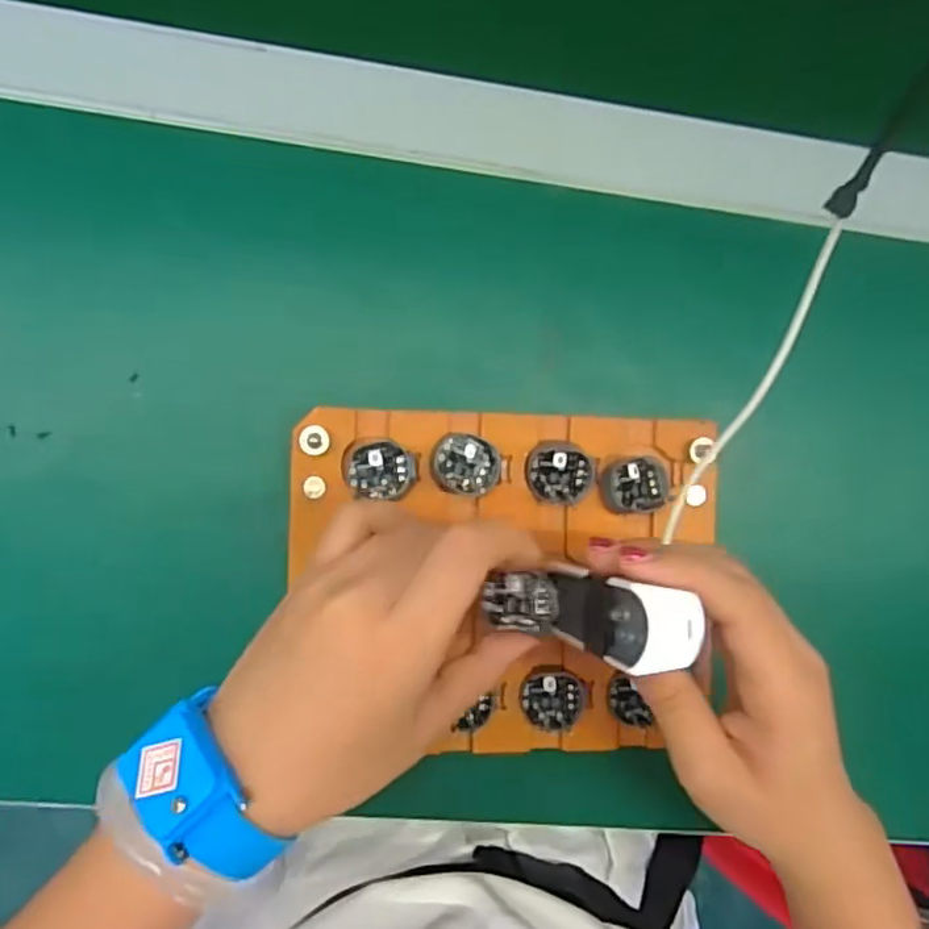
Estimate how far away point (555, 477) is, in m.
0.33
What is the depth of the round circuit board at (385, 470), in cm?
32.7
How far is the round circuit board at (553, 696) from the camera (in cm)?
34.0
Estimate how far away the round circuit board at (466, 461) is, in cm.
33.2
